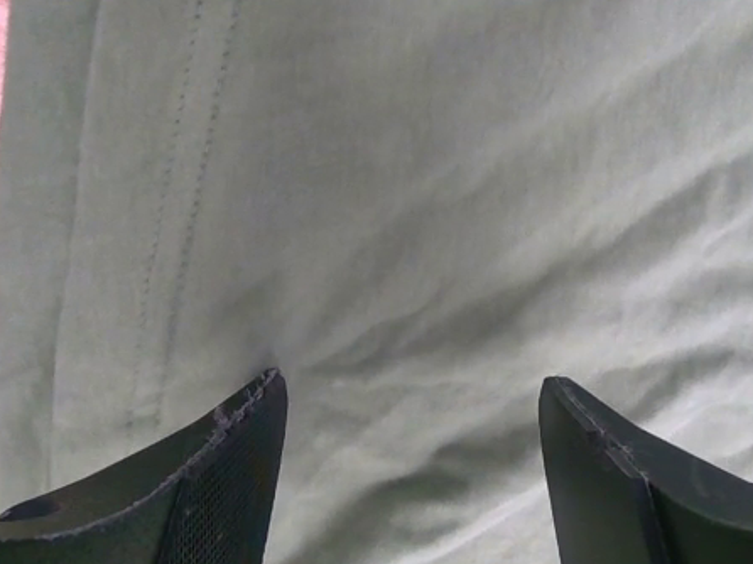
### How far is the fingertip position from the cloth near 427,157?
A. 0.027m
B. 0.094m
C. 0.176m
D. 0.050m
D

